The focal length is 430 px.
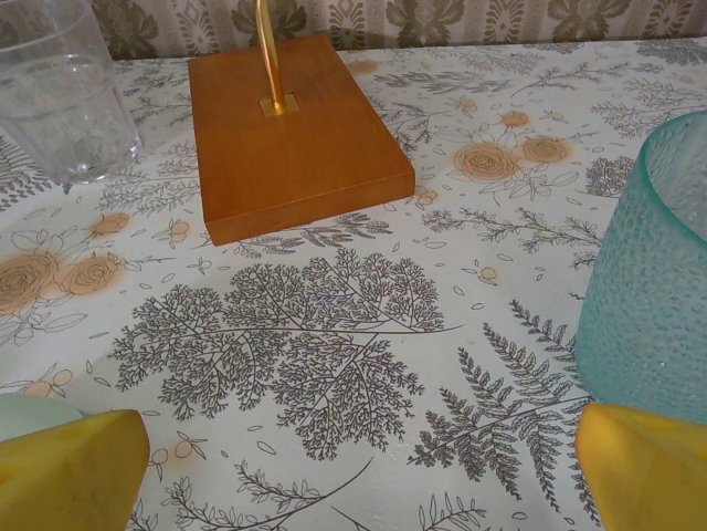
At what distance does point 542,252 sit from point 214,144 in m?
0.21

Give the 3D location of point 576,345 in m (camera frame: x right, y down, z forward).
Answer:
(0.092, 0.034, 0.181)

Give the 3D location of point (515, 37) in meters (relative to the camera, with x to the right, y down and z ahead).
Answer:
(0.148, -0.212, 0.398)

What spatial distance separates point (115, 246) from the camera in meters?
0.25

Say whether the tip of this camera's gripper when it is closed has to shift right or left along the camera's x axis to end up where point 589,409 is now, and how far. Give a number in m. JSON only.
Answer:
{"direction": "right", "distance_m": 0.048}

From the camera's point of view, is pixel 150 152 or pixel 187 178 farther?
pixel 150 152

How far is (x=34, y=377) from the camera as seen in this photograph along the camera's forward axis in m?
0.19

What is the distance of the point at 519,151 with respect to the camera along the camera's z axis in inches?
11.14

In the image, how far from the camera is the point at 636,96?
319 millimetres

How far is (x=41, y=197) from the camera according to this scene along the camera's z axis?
280 mm

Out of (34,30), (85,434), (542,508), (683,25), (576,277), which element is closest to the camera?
(85,434)

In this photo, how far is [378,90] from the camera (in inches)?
13.56

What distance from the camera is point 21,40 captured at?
0.27 metres

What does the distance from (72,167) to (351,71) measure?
22.7 cm

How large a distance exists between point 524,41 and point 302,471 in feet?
1.35

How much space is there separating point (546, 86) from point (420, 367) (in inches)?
10.43

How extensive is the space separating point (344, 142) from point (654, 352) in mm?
201

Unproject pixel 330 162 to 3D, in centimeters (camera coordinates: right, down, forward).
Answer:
(-1.5, -6.2, 25.8)

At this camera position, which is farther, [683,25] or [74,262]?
[683,25]

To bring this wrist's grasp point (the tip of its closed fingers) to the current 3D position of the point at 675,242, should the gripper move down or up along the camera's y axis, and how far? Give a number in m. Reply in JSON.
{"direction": "up", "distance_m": 0.041}

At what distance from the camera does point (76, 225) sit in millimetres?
261

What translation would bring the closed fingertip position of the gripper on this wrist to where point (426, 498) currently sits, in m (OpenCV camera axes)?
(0.024, 0.048, 0.061)

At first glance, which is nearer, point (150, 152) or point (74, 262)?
point (74, 262)

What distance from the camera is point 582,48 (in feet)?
1.23

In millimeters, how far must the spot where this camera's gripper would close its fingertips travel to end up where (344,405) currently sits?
88

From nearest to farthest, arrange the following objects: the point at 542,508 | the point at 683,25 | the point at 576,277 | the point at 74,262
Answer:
1. the point at 542,508
2. the point at 576,277
3. the point at 74,262
4. the point at 683,25

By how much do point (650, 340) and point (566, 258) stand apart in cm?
10.2
